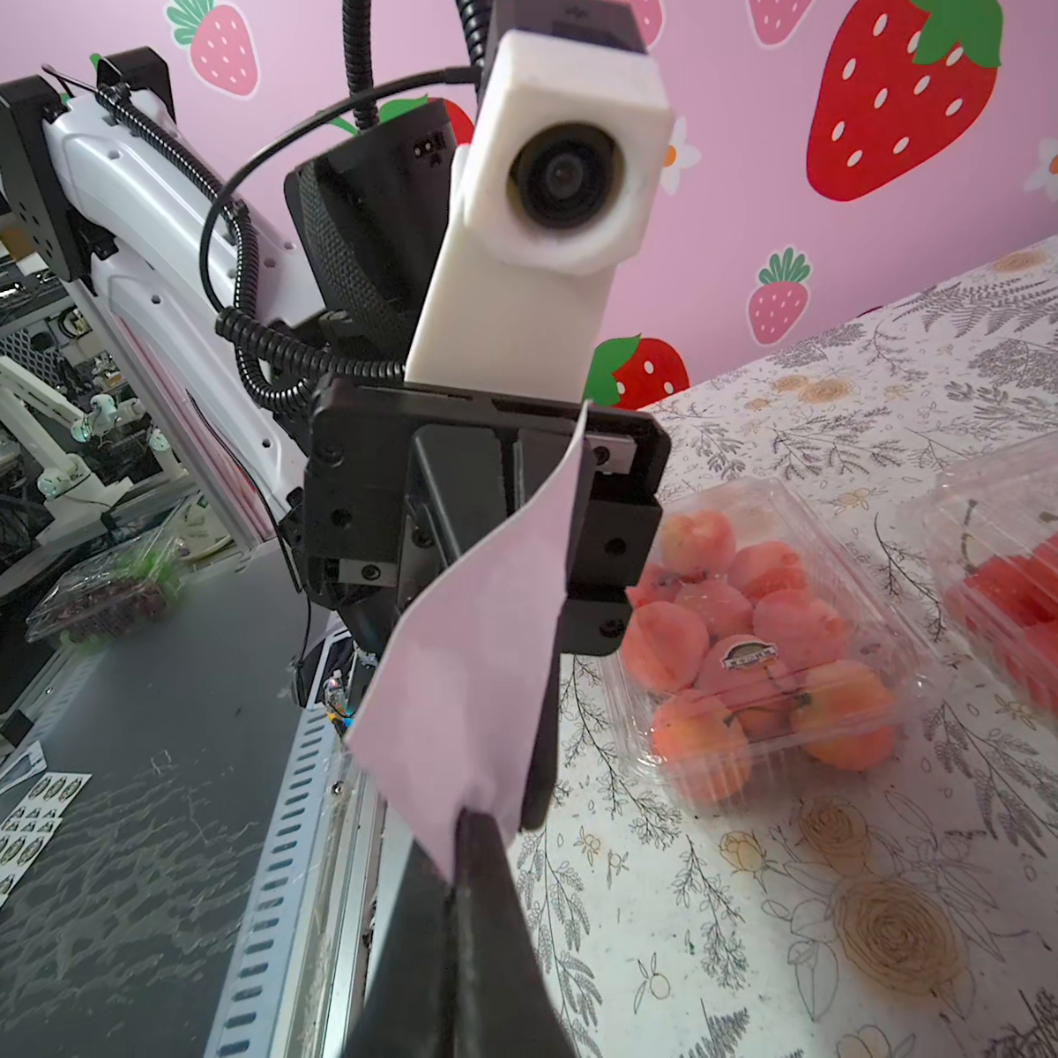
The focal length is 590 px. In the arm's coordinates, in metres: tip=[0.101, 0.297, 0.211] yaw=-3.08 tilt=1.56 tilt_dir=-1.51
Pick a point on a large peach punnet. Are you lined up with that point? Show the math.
Large peach punnet: pixel (759, 641)
Going straight down, the gripper lands at: (455, 856)
Offset right in the picture ≈ 0.105 m
Offset up in the picture ≈ 0.177 m
Picture right, in the arm's axes = (cos(yaw), sin(yaw)) = (cos(-3.08), sin(-3.08)) = (-0.998, -0.062)
Picture up, in the arm's axes = (-sin(yaw), cos(yaw)) = (0.062, -0.998)
Move = offset right × picture right + offset up × picture up = 0.105 × (-0.998, -0.062) + 0.177 × (0.062, -0.998) = (-0.094, -0.183) m
Target = tip + move = (0.101, 0.297) + (-0.094, -0.183) = (0.007, 0.114) m
Length of the move = √((-0.094)² + (-0.183)²) = 0.206 m
Lined up (within 0.02 m)? 0.206 ≥ 0.02, so no
